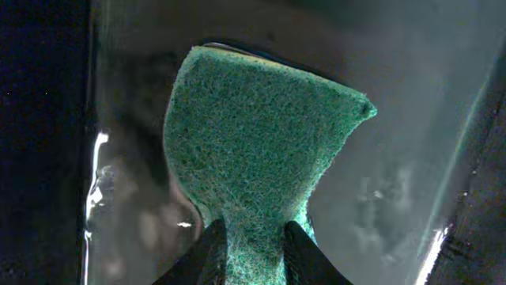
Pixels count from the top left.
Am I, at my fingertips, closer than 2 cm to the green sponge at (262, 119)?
No.
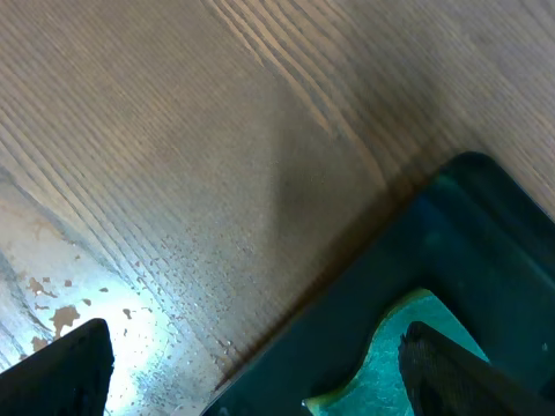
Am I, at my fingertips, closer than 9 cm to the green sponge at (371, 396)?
No.
